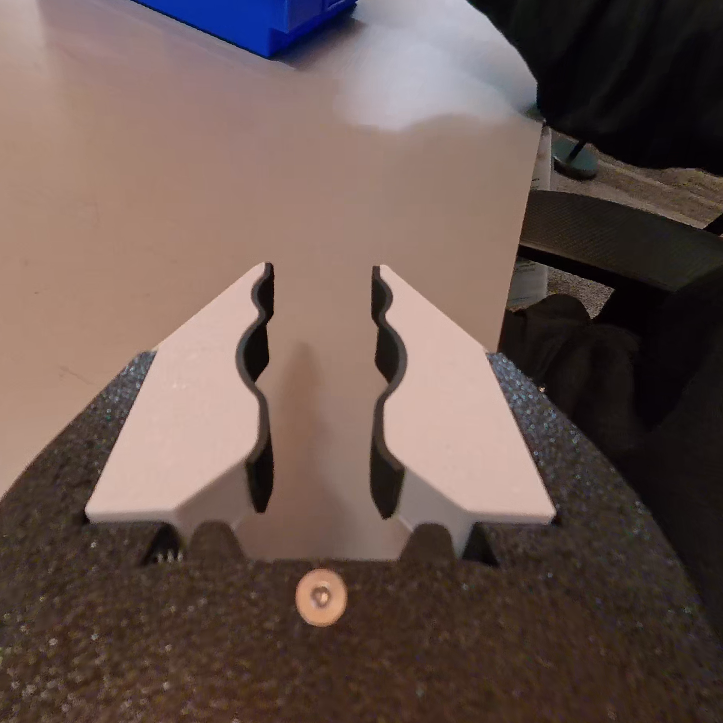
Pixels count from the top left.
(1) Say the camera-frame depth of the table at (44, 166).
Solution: Looks like 8.2 inches.
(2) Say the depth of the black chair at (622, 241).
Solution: Looks like 13.3 inches.
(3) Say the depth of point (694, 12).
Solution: Looks like 10.0 inches.
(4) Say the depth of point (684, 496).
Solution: Looks like 7.5 inches.
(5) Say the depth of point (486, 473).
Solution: Looks like 2.9 inches.
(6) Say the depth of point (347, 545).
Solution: Looks like 6.4 inches.
